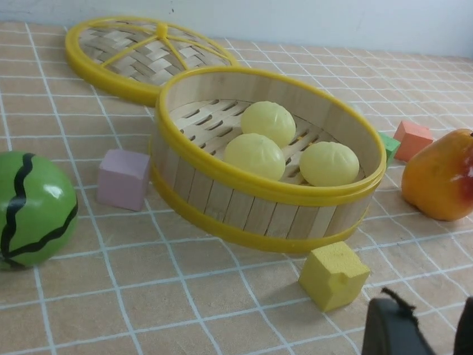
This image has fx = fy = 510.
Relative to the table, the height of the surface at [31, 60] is 0mm.
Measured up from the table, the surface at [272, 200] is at 50mm.
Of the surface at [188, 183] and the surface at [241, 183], the surface at [188, 183] is lower.
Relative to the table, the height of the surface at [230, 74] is 59mm.
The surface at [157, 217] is 0mm above the table.
